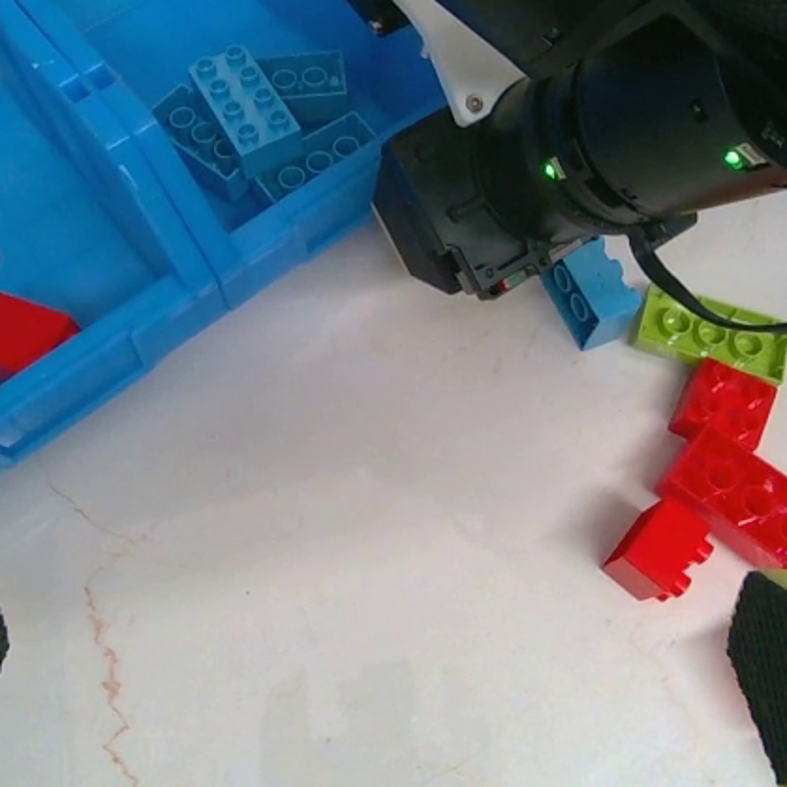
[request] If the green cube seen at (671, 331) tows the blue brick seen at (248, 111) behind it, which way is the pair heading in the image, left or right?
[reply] right
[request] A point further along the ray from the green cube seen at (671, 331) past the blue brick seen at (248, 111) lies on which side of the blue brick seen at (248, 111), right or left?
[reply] left
